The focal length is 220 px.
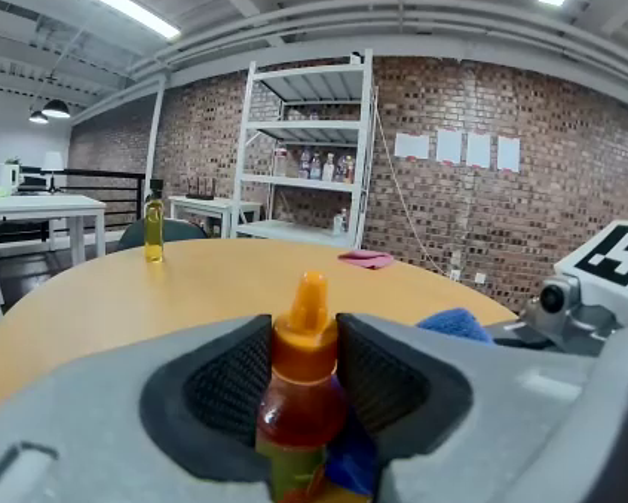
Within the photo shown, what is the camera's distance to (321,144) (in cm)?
200.7

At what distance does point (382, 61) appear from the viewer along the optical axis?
161.5cm

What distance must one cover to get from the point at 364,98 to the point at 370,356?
5.190 feet

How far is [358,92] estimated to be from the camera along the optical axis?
1.623m

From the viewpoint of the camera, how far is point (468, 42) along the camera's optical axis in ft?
4.242

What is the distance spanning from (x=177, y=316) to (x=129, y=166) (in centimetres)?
437.5

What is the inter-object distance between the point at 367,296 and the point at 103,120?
598.9cm

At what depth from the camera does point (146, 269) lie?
451 mm

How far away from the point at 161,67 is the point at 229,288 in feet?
12.138

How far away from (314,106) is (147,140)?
9.561 feet

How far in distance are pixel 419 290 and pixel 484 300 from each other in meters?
0.174

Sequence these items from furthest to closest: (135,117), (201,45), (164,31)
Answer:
(135,117)
(201,45)
(164,31)

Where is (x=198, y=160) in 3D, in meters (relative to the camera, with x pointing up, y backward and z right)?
(1.132, -2.518, -1.508)

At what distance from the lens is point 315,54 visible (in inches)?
70.04

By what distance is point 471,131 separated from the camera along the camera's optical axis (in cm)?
154.4

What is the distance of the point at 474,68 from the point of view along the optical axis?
4.479 feet

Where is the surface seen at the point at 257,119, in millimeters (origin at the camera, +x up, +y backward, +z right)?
(1448, -2145, -628)

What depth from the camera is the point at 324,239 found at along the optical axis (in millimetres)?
1622

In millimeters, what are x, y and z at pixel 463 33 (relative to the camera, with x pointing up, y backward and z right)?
(1991, -1276, 1493)

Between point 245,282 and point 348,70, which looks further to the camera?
point 348,70

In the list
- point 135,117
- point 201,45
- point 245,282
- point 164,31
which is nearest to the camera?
point 245,282

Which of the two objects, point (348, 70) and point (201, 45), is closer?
point (348, 70)

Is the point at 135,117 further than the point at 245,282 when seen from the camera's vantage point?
Yes
